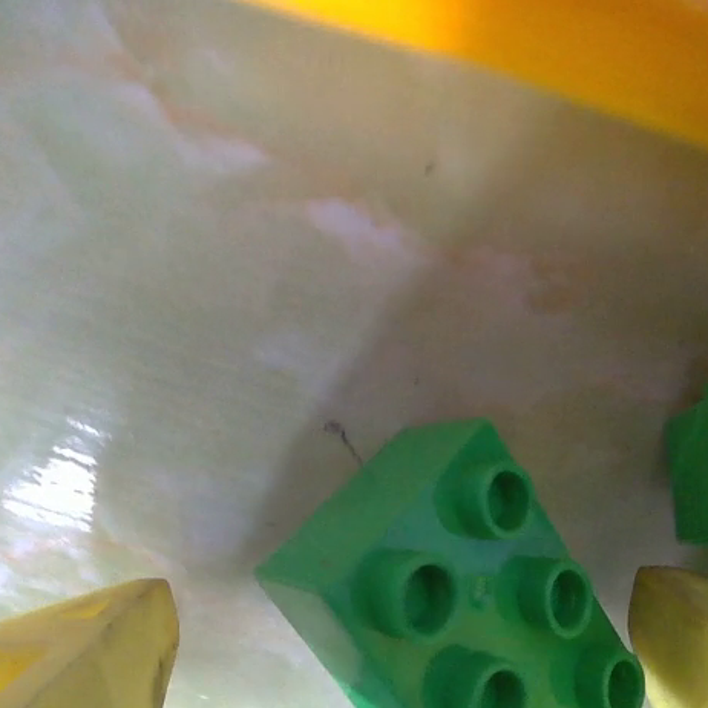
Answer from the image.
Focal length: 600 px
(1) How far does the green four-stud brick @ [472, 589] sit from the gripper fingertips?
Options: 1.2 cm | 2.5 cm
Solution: 2.5 cm
